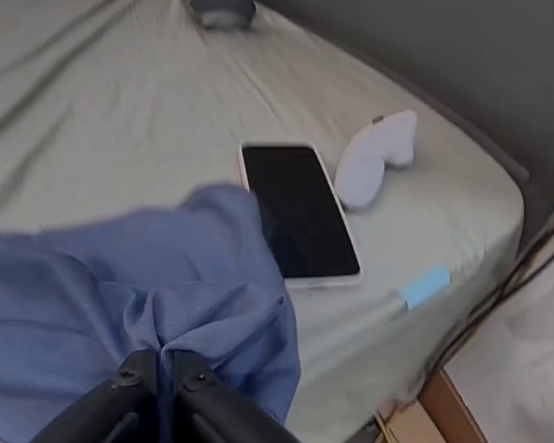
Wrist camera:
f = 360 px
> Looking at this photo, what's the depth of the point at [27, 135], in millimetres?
Maybe 296 millimetres.
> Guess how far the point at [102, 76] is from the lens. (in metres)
It's about 0.397 metres away.
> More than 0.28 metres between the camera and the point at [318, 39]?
yes
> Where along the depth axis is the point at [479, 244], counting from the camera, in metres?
0.302 metres.
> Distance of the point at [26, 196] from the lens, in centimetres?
It's roughly 24.5 centimetres from the lens.
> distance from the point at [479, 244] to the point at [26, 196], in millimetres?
Somewhere around 398 millimetres.
